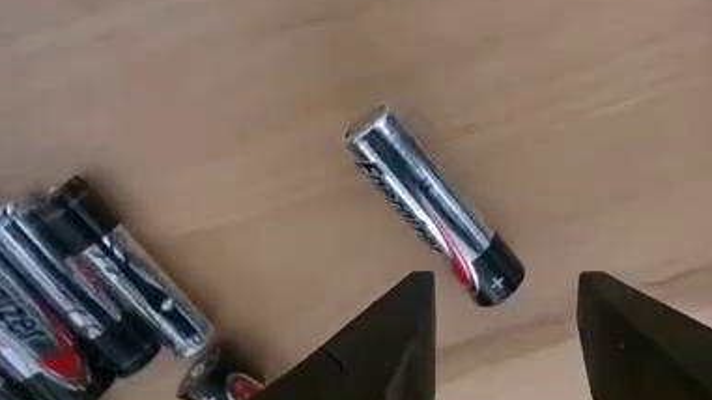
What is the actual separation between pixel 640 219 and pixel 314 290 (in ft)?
0.25

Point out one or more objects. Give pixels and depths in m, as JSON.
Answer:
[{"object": "single battery", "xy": [430, 208], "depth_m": 0.123}]

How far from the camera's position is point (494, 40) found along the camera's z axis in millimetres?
120

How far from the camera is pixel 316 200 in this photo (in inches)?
5.19

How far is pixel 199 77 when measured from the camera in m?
0.12

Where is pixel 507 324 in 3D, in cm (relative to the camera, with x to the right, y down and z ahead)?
(3.7, 3.0, 14.4)

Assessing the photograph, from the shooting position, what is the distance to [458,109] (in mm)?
125

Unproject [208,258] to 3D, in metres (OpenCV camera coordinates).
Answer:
(-0.031, 0.013, 0.136)

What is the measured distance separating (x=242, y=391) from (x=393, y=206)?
0.05 metres

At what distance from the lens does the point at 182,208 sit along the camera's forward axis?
0.13m

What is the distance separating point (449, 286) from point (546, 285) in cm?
2.4

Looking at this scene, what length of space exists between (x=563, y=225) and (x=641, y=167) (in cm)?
2.2

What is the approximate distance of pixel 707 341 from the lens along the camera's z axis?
2.74 inches

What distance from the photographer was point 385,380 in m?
0.07

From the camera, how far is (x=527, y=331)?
0.14 metres

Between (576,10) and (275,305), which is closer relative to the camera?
(576,10)

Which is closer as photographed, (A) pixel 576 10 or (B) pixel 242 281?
(A) pixel 576 10
